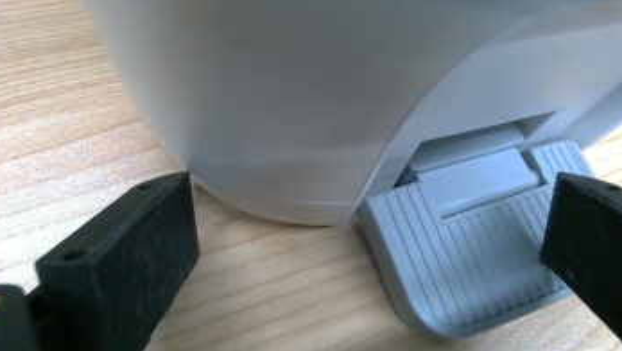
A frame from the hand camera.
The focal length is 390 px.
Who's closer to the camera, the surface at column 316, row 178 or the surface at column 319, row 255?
the surface at column 316, row 178
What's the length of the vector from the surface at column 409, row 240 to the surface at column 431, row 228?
~0.7 cm
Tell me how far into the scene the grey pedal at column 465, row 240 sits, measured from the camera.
~9.7 cm
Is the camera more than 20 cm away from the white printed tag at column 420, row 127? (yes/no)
not in this picture
